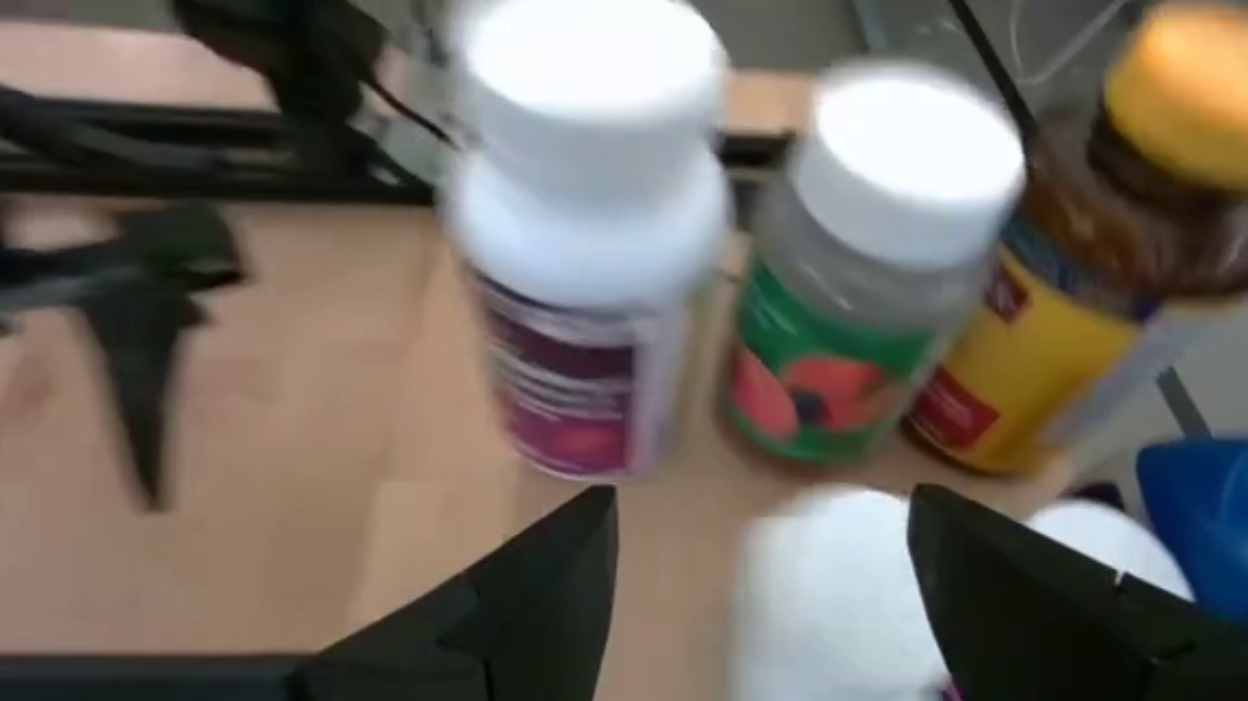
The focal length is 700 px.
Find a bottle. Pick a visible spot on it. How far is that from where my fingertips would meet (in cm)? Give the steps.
Where the fingertips would meet: at (762, 509), depth ≈ 10.9 cm
Bottle: at (887, 204), depth ≈ 14.6 cm
Ahead = object depth − fingertip depth = 14.6 − 10.9 = 3.7 cm
Right of the fingertips ≈ 3.0 cm
Down from the fingertips ≈ -5.8 cm
Distance = √(ahead² + right² + down²) = √(3.7² + 3.0² + (-5.8)²) = 7.5 cm
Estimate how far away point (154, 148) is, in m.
0.445
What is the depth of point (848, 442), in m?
0.207
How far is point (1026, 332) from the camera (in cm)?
18.4
